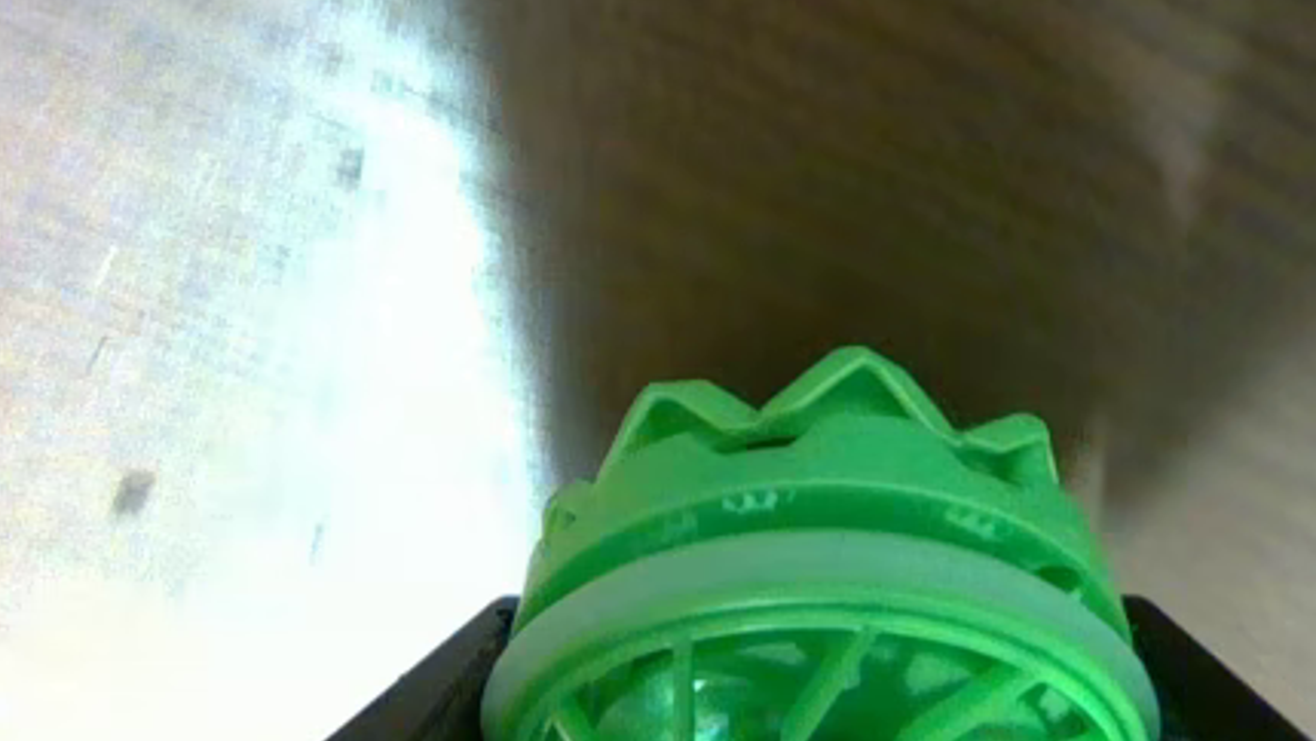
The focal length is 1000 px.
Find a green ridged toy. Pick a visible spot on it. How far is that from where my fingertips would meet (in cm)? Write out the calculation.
Where the fingertips would meet: at (795, 653), depth ≈ 9.5 cm
Green ridged toy: at (818, 665), depth ≈ 6.8 cm
Ahead = object depth - fingertip depth = 6.8 - 9.5 = -2.7 cm
Right of the fingertips ≈ 0.2 cm
Down from the fingertips ≈ -0.9 cm
Total distance = √(ahead² + right² + down²) = √((-2.7)² + 0.2² + (-0.9)²) = 2.9 cm
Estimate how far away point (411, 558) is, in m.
0.11
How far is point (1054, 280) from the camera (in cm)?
8.7
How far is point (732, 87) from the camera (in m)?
0.08
